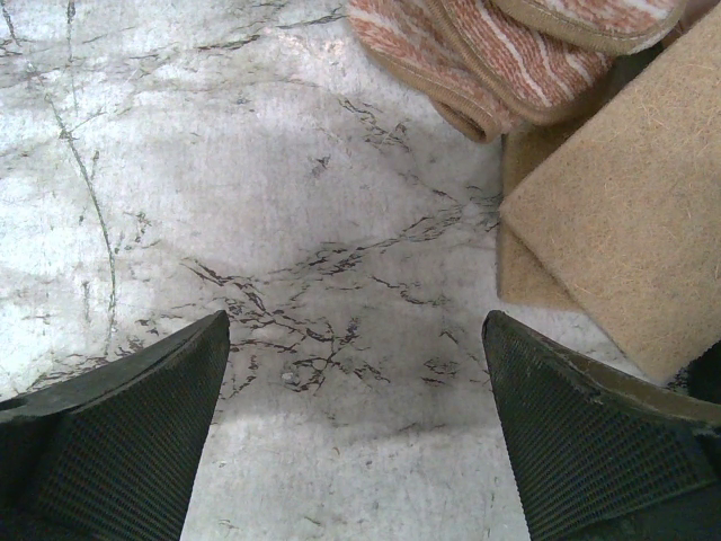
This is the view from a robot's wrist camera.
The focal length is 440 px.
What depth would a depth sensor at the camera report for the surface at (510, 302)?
18.7 cm
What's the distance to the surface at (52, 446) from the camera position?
6.3 cm
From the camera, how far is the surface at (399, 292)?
18.7 cm
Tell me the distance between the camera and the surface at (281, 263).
18.8 cm
